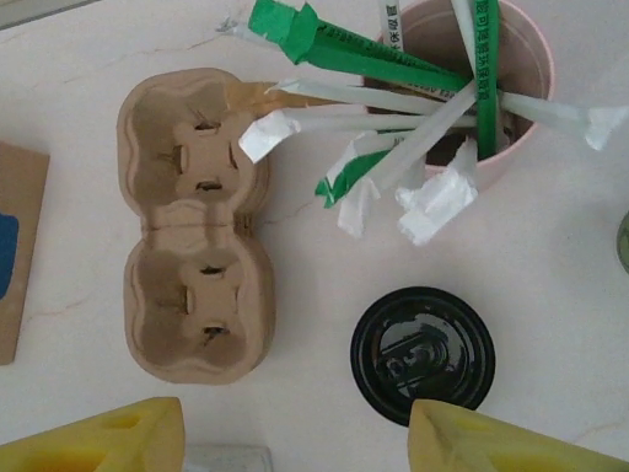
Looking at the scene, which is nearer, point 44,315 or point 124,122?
point 124,122

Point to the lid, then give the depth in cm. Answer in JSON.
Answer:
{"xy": [424, 354], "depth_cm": 32.6}

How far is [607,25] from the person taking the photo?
34.0cm

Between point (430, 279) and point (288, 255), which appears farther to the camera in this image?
point (288, 255)

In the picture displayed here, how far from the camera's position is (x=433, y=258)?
357 mm

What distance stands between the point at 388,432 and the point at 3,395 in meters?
0.370

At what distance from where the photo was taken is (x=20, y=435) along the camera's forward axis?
439 mm

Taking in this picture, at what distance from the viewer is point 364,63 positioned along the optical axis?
0.226 meters

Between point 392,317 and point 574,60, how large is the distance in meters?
0.218

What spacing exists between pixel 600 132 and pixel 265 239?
271mm

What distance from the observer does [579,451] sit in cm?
7.2

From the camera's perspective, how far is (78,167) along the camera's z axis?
443 millimetres

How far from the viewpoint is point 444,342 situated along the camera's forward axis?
32.5 cm

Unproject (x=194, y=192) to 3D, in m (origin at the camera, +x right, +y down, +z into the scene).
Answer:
(-0.091, -0.033, 0.362)

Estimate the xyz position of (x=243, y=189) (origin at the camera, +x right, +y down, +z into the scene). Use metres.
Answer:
(-0.047, -0.030, 0.317)

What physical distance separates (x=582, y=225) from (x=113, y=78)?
16.00 inches

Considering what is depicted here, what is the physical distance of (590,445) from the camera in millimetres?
324
